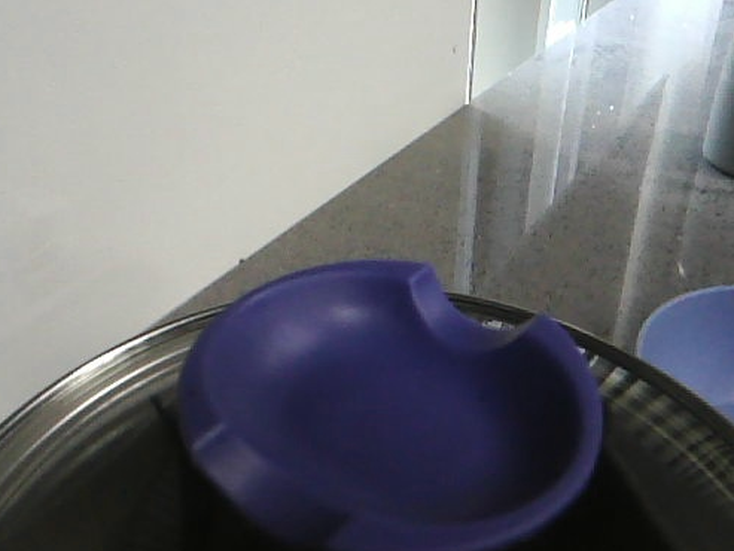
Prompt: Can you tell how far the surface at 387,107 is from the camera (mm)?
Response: 600

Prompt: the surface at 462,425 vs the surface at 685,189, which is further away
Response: surface at 685,189

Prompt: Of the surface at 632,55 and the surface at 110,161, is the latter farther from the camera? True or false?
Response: false

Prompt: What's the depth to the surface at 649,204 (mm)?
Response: 566

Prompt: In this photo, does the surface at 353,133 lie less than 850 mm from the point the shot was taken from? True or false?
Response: true

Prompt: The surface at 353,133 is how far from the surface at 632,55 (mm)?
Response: 462

